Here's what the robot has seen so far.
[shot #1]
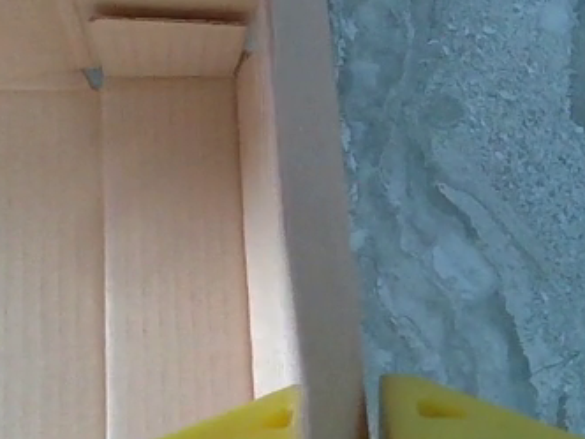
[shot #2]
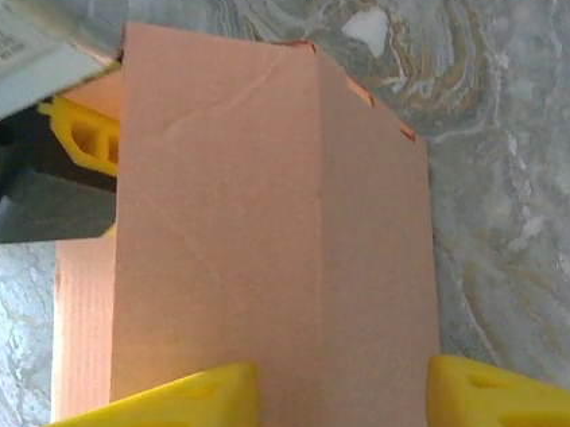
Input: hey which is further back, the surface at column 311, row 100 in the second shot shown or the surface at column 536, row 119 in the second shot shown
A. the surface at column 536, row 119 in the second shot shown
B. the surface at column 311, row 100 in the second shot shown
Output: A
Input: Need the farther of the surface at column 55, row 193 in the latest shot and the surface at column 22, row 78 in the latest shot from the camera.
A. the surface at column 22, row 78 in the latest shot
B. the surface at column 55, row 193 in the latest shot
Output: B
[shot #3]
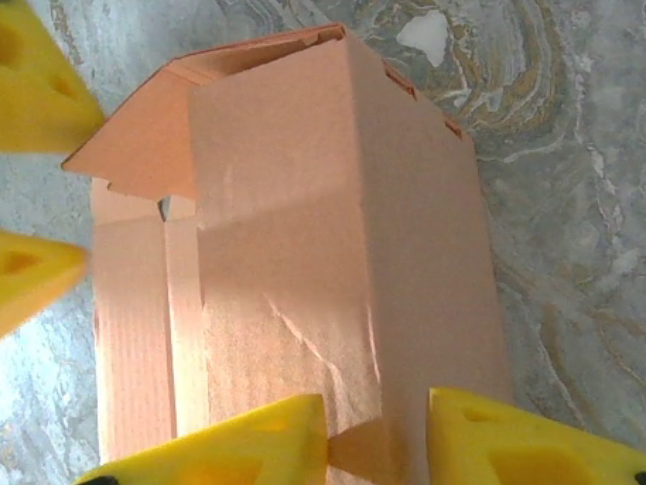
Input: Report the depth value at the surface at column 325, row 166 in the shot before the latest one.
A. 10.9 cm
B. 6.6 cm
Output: A
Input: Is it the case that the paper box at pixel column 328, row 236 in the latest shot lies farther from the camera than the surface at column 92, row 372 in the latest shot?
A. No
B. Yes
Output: A
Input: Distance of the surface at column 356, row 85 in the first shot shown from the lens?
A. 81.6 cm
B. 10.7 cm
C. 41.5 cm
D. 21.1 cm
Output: D
